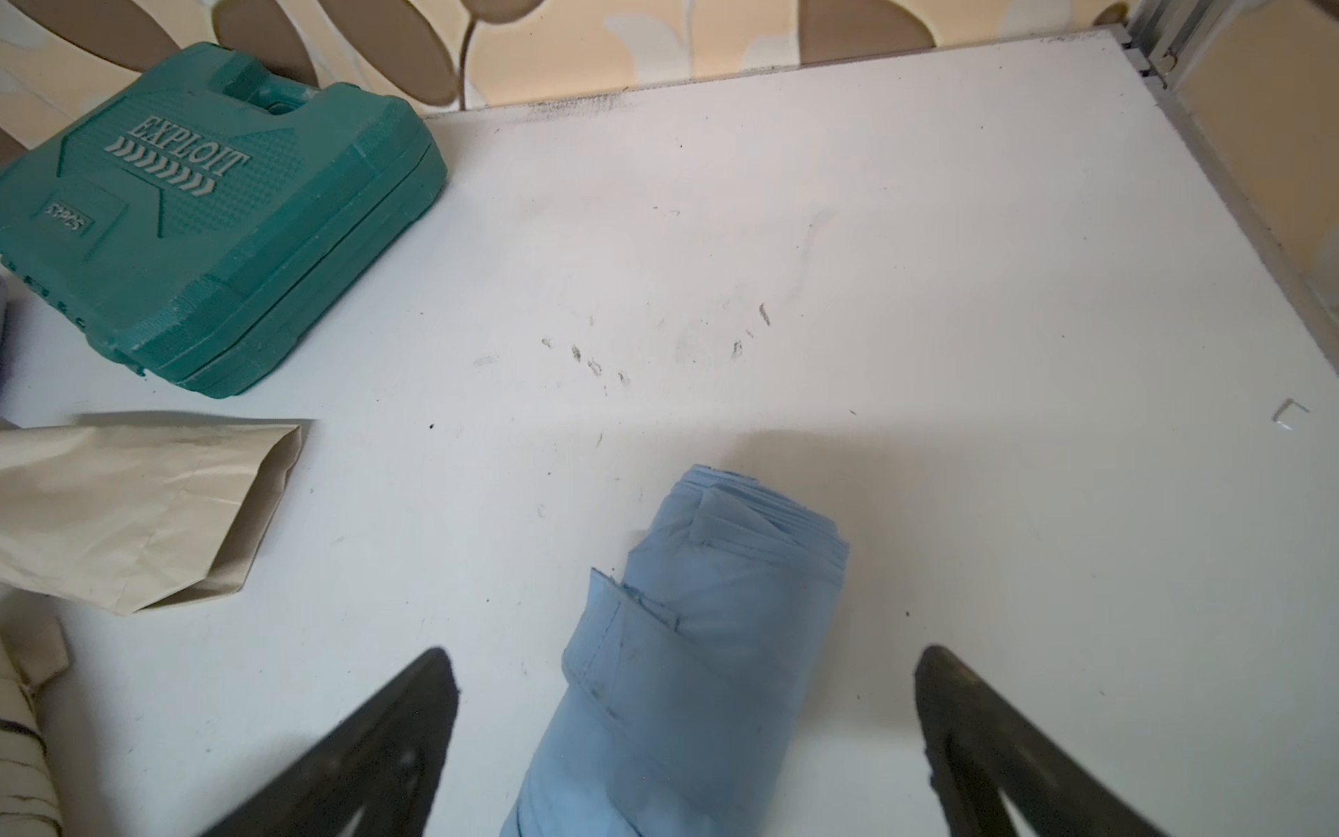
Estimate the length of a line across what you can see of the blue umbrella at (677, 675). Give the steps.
Physical size ≈ 7.3 cm
Edges: (570, 638), (796, 716)
Size in the image = √((796 − 570)² + (716 − 638)²) = 239 px
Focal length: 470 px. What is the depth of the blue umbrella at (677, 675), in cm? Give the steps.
Distance = focal length × physical size / size in the image = 470 × 7.3 / 239 = 14.4 cm
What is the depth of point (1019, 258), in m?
0.24
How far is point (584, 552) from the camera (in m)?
0.20
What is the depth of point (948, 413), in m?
0.21
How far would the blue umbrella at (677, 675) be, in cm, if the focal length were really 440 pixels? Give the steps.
Distance = focal length × physical size / size in the image = 440 × 7.3 / 239 = 13.4 cm
